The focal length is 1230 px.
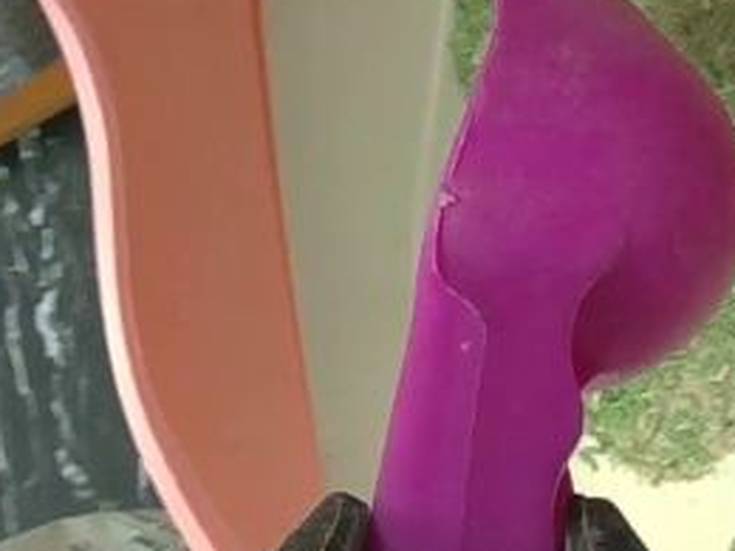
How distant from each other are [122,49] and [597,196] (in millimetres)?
176

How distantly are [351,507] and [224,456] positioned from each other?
0.624 ft

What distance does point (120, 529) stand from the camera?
45.3 centimetres

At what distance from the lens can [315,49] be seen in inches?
14.40

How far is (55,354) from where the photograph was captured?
0.712m

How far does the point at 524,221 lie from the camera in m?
0.161

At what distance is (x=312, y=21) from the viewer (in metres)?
0.365

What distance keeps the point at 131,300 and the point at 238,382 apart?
42 mm

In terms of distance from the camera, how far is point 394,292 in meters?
0.379

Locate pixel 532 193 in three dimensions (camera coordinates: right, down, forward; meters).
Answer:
(0.022, -0.011, 0.163)

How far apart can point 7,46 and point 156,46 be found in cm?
41.8

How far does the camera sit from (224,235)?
1.110ft

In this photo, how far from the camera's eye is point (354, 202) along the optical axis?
0.373 metres

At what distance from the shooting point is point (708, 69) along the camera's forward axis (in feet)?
1.076

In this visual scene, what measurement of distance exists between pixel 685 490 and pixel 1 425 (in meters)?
0.541

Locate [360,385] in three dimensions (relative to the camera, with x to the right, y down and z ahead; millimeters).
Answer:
(-1, 33, 369)

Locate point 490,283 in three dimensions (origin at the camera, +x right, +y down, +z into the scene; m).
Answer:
(0.016, 0.001, 0.155)

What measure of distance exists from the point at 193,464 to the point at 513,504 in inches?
7.66
